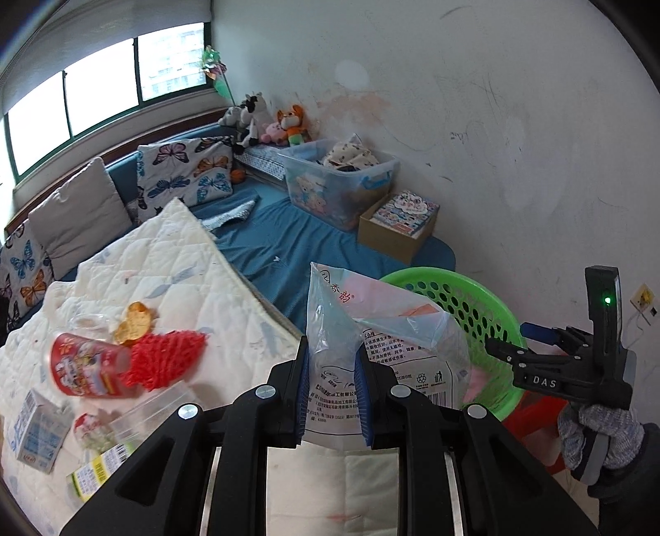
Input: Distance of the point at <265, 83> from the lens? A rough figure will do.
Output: It's 119 centimetres away.
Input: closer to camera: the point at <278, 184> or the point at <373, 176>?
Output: The point at <373, 176>, by the look of it.
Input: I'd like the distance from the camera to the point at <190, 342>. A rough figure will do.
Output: Approximately 24 centimetres.
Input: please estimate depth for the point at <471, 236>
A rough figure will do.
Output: 83 centimetres or so.
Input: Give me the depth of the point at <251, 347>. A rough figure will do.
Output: Somewhere near 26 centimetres.
